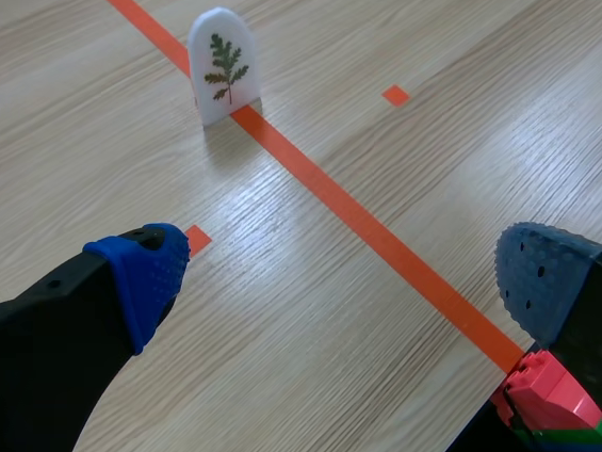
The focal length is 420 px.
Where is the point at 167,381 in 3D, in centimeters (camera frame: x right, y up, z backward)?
(-8.2, -9.5, -25.8)

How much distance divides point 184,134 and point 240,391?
206 mm

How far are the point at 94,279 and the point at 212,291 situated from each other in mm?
206

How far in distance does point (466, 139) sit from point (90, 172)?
0.305 m

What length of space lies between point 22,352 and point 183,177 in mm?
270

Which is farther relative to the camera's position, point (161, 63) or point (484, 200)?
point (161, 63)

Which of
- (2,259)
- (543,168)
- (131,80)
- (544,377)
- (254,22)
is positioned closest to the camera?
(544,377)

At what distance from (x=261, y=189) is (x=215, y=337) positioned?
115mm

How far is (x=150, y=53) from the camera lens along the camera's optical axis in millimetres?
389

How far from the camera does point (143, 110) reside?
1.171ft

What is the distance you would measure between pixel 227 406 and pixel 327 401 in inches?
2.37

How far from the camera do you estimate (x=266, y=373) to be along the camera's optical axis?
260 millimetres

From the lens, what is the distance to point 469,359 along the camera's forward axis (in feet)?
0.867

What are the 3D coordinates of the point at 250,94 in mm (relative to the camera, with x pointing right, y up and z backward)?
(-42, 111, -354)

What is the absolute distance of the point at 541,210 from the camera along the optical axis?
31.6cm

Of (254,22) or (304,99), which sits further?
(254,22)

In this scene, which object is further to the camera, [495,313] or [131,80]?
[131,80]

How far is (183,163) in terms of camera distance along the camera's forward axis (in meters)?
0.332

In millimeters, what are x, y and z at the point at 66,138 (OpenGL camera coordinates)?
(-191, 72, -343)

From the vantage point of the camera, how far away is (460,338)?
27.1 cm

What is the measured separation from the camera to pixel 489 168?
33.3 centimetres

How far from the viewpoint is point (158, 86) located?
37.0cm

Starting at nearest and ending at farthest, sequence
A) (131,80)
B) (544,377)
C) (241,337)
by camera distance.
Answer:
(544,377) < (241,337) < (131,80)
